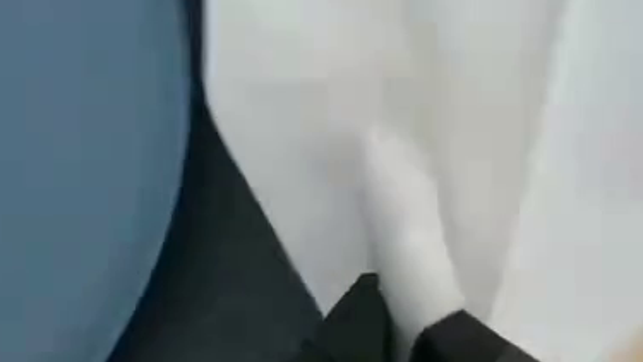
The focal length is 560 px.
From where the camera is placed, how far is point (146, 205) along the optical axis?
0.165m

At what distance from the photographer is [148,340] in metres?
0.168

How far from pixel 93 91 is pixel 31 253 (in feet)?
0.172

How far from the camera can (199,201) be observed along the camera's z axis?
17.7 cm

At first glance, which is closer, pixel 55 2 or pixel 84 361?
pixel 84 361

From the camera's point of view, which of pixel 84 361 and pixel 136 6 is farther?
pixel 136 6

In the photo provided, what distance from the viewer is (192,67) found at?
17.7 centimetres

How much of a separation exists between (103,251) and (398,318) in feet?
0.354

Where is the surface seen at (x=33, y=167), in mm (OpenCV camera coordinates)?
(-88, -4, 170)

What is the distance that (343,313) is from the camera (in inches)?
3.30

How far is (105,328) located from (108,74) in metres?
0.077

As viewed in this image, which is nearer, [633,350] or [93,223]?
[93,223]

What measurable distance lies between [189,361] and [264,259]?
0.125 feet

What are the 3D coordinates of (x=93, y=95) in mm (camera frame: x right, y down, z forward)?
(-71, -27, 175)

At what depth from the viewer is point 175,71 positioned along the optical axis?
171mm

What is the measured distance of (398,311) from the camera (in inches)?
3.48

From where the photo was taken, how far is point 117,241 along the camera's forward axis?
0.539 feet
